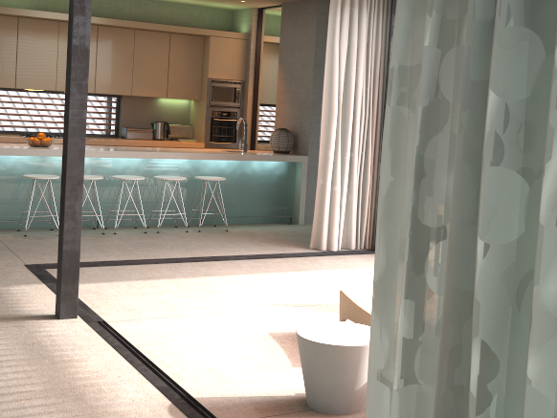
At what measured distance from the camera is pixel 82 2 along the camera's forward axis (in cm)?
574

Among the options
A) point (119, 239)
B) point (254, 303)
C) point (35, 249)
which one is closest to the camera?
point (254, 303)

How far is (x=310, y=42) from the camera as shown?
1094 centimetres

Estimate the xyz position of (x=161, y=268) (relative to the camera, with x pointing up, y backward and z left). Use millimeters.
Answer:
(-542, -7972, 1075)

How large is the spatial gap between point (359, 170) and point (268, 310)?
3119 mm

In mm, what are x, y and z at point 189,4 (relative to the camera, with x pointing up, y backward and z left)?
(3065, -12621, 1322)

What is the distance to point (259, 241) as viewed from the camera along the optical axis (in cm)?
962

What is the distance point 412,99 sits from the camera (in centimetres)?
218

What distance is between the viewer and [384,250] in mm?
2214

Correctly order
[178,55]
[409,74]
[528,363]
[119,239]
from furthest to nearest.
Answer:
[178,55] > [119,239] > [409,74] > [528,363]

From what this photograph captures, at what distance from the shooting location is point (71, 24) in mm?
5765

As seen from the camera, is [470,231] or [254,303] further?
[254,303]

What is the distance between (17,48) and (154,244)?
4000mm

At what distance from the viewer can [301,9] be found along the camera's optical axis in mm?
11135

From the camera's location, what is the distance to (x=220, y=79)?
1251 cm

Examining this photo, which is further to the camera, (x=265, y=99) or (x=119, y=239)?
(x=265, y=99)

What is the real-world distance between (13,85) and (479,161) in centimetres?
1042

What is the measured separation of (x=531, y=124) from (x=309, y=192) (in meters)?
9.33

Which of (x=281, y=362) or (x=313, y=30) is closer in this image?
(x=281, y=362)

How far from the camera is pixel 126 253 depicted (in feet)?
28.0

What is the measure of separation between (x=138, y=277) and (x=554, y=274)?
20.0 ft

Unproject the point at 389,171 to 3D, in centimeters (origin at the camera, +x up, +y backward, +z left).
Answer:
(10, -219, -29)

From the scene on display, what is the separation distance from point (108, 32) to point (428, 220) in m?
10.4
